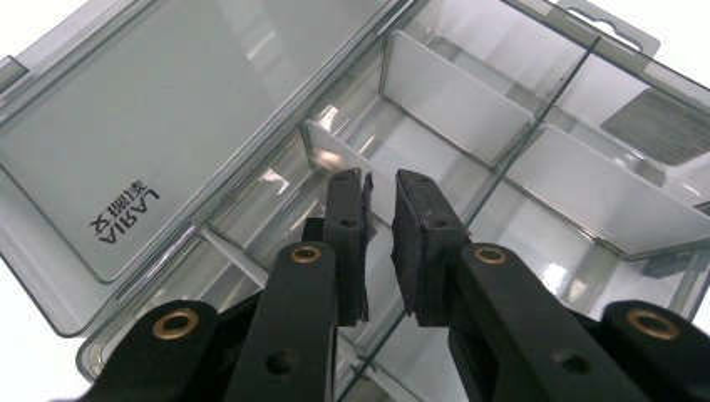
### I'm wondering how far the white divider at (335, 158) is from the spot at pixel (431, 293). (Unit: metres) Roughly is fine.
The white divider at (335, 158) lies at a distance from the spot at pixel (431, 293) of about 0.06 m.

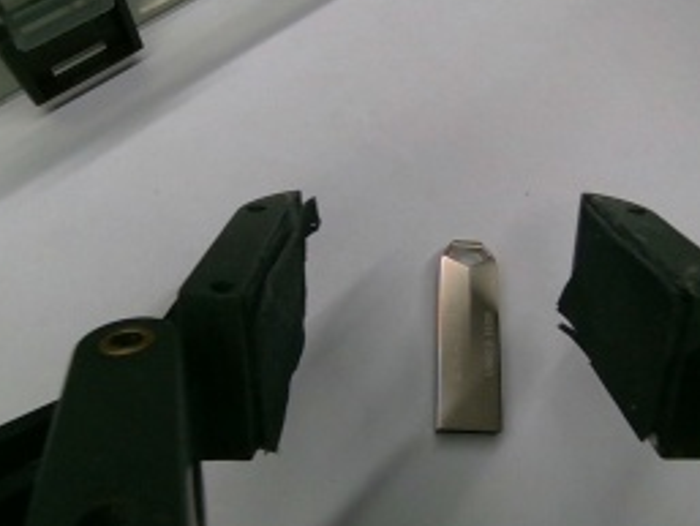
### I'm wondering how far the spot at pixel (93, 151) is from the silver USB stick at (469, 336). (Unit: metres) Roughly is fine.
The spot at pixel (93, 151) lies at a distance from the silver USB stick at (469, 336) of about 0.09 m.

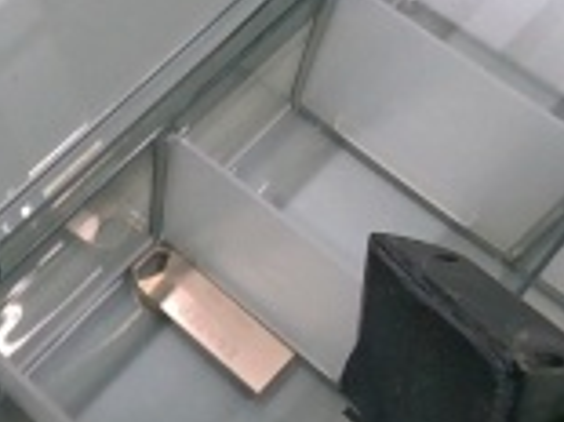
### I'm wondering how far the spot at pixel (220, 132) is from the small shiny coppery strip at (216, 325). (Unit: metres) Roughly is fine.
The spot at pixel (220, 132) lies at a distance from the small shiny coppery strip at (216, 325) of about 0.05 m.

